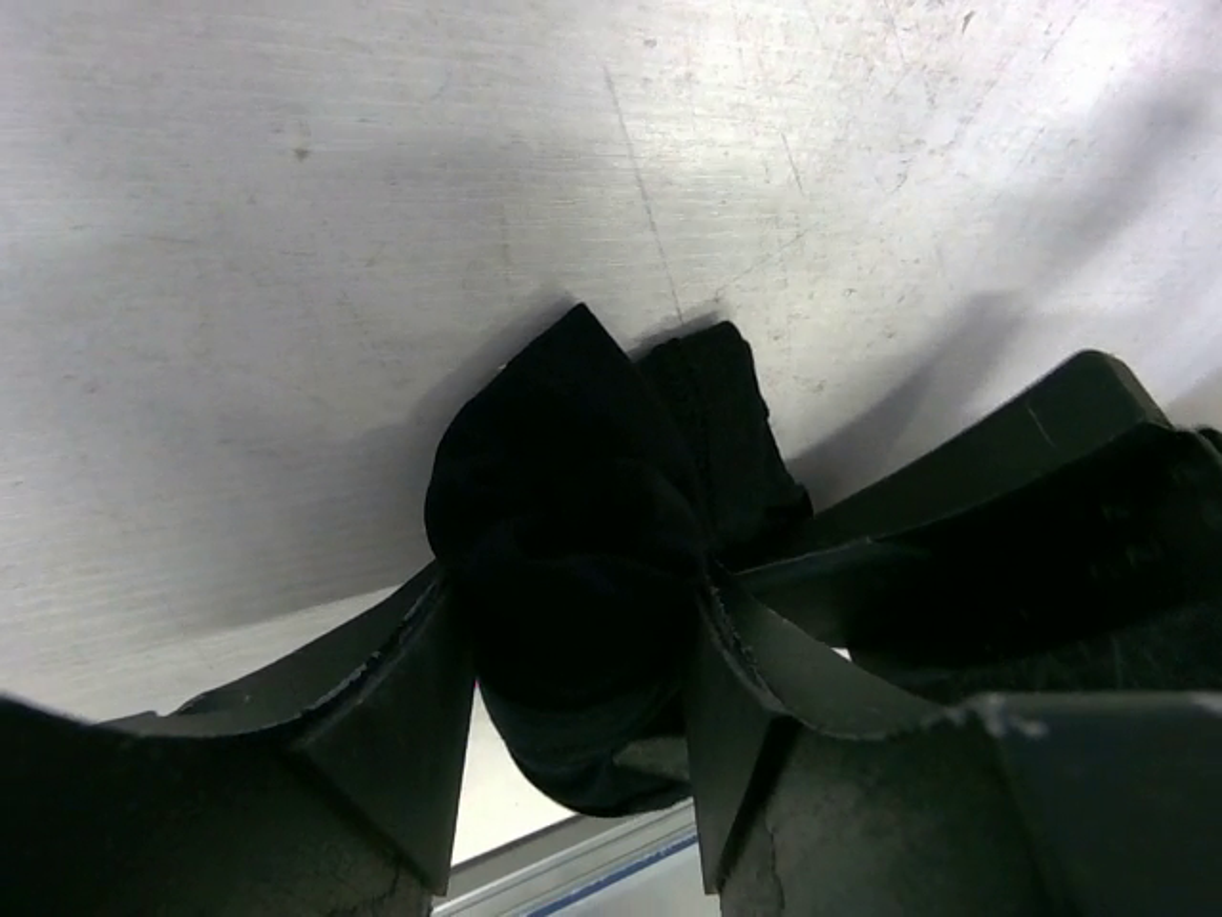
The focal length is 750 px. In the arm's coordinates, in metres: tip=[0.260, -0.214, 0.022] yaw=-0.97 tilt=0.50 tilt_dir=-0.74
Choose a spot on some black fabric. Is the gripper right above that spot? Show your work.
Black fabric: at (573, 516)
Going straight down, the gripper lands at: (581, 553)
Offset right in the image: about -0.005 m
Offset up in the image: about 0.021 m
Image right, in the arm's axes = (cos(yaw), sin(yaw)) = (cos(-0.97), sin(-0.97)) = (0.565, -0.825)
Image up, in the arm's axes = (-sin(yaw), cos(yaw)) = (0.825, 0.565)
Move = offset right * image right + offset up * image up = -0.005 * (0.565, -0.825) + 0.021 * (0.825, 0.565) = (0.015, 0.016) m
Target = tip + move = (0.260, -0.214) + (0.015, 0.016) = (0.275, -0.198) m
Length of the move = sqrt(0.015^2 + 0.016^2) = 0.022 m
Lined up (within 0.02 m)? 0.022 >= 0.02, so no
